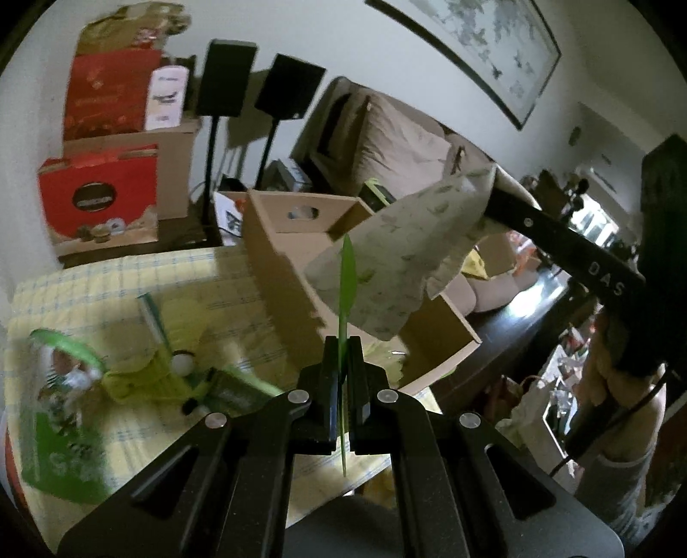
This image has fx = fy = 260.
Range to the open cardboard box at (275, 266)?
31.9 centimeters
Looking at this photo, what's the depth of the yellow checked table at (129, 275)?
28.9 centimeters
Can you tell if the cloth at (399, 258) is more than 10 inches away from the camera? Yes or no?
No
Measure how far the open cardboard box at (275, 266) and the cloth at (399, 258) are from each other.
20.2 centimeters
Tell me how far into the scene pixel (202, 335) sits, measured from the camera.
29.0 centimeters
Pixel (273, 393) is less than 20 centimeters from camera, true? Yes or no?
No
